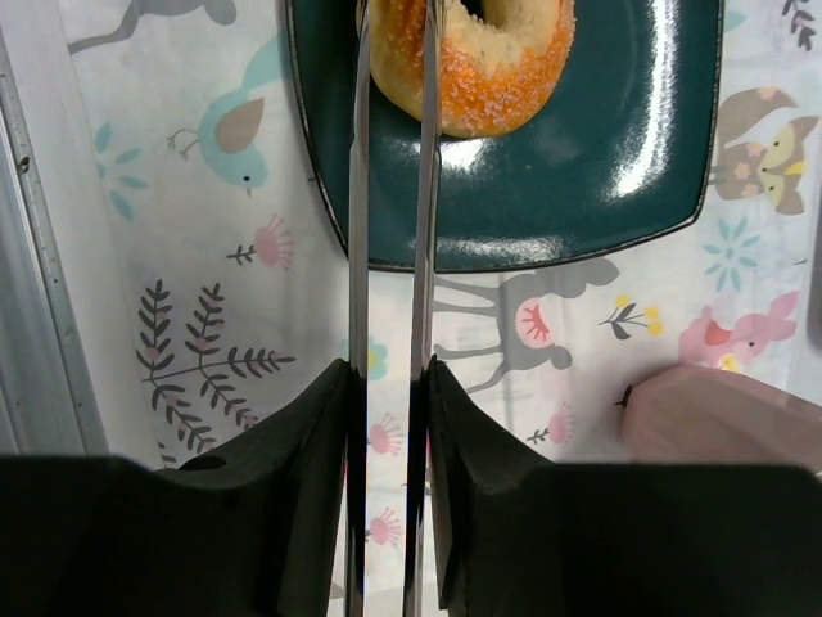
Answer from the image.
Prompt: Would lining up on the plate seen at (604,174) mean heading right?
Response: yep

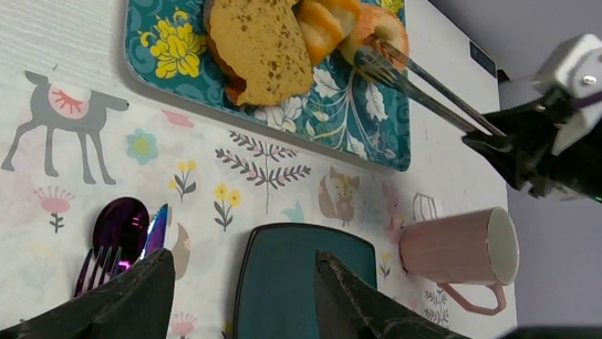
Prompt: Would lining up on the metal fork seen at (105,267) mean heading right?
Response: nope

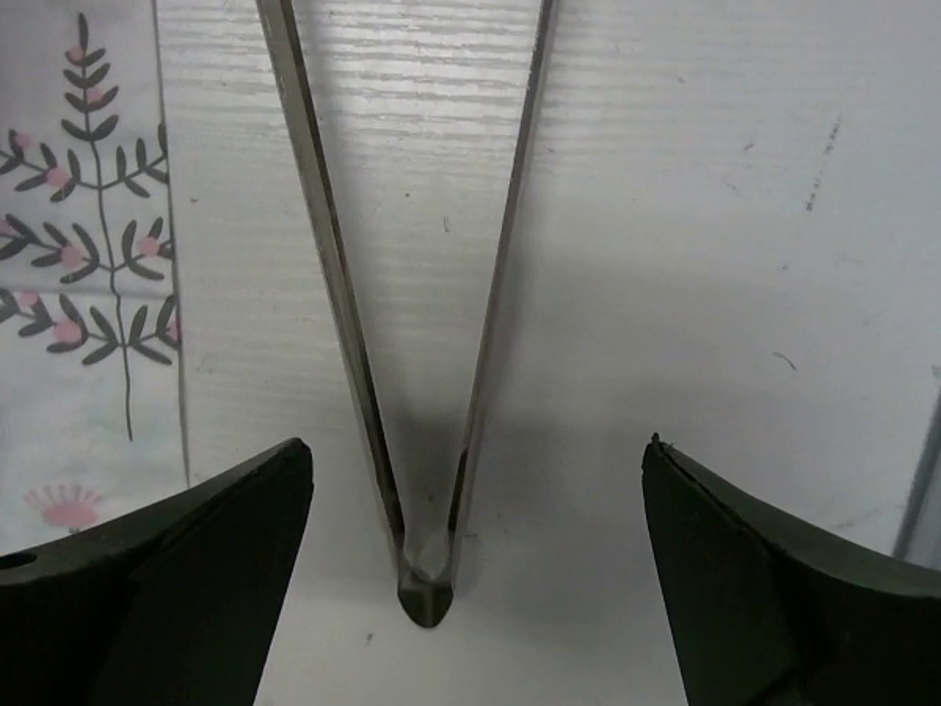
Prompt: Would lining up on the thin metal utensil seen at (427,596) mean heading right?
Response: nope

